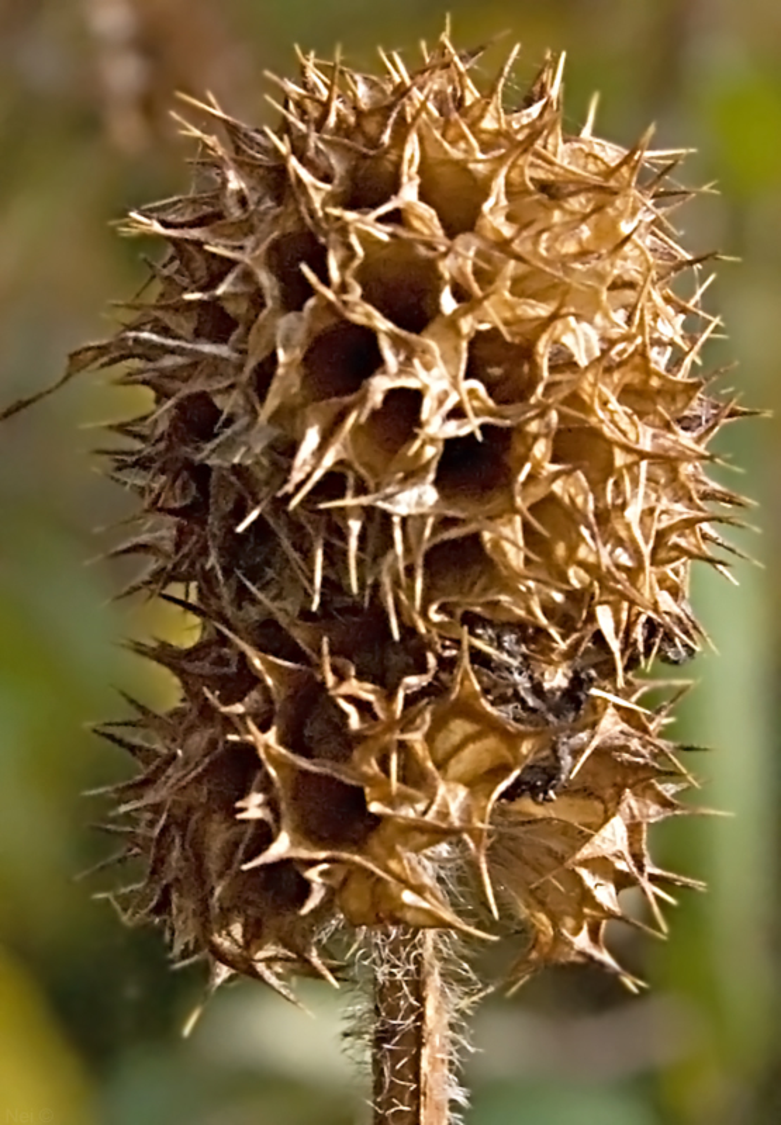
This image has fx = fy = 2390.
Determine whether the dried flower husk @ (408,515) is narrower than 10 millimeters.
No.

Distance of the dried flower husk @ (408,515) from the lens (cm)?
~10.0 centimeters.

